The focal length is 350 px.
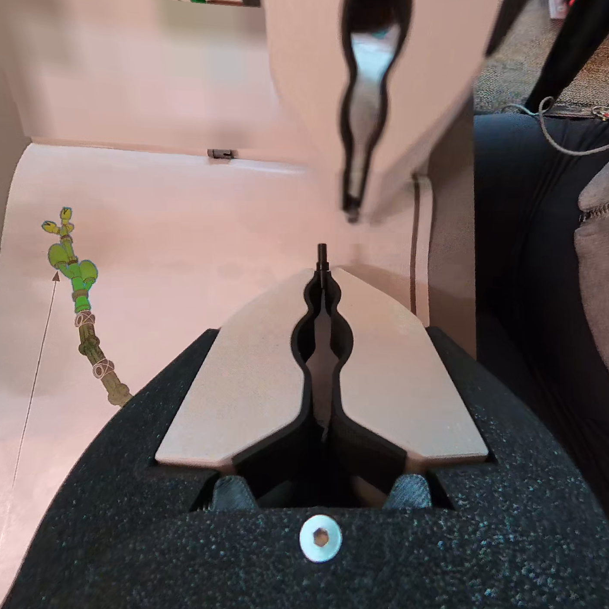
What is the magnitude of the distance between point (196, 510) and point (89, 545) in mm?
15

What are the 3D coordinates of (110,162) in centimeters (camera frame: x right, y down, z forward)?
(-8.5, -6.3, 15.7)

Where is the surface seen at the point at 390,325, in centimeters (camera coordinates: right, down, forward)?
(2.4, 0.6, 9.6)

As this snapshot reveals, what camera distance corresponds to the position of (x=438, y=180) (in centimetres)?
15.7

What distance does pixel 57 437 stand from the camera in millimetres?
137

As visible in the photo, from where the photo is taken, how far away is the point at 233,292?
0.482ft

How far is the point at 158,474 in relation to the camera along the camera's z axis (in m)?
0.065

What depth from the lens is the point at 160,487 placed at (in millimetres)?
62

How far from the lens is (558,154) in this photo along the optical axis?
11.00 inches

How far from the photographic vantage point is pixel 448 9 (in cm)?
8.5

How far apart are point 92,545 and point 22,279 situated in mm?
132

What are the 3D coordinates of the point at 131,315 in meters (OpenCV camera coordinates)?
(-0.069, 0.004, 0.145)

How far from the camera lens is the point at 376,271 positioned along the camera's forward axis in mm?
149

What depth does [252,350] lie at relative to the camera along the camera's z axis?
9.0 centimetres
